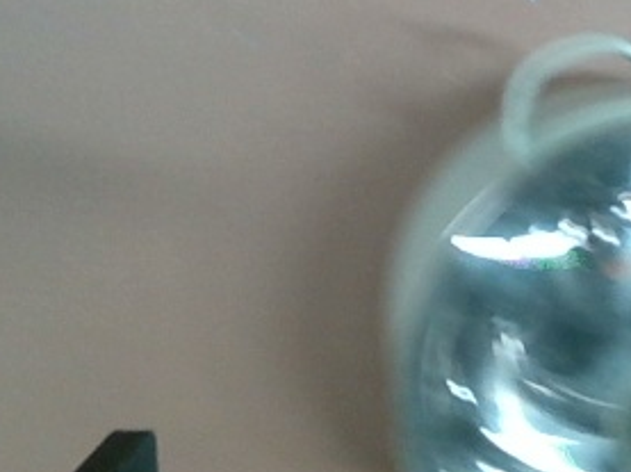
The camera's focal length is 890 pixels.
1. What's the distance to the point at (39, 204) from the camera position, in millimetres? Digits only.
507
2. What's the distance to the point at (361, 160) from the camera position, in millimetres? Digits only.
483
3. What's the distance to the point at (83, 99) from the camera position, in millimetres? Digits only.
490
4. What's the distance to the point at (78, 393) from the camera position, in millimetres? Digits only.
533
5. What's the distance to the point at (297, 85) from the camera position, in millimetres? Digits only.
476
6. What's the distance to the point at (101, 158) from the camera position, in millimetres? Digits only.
497
